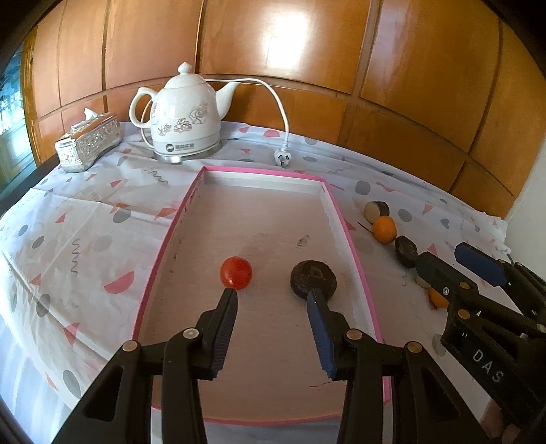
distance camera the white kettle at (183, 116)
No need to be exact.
Approximately 0.30 m.
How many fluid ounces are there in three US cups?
24 fluid ounces
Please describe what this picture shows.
A black gripper is positioned over a table covered with a leaf-patterned cloth, on which a pink-rimmed tray holds two round items, with a white kettle, a tissue box and several more small round items nearby.
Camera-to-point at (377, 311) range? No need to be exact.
Around 0.19 m.
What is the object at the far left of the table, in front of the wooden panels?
It is a silvery patterned tissue box with a tissue emerging from the top.
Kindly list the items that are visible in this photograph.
The visible items are a kettle with a cord, a tissue box, a pink-rimmed tray, several small orange-red and dark round objects, a patterned tablecloth, wooden panels and black gripper parts.
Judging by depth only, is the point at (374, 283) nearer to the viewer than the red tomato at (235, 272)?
no
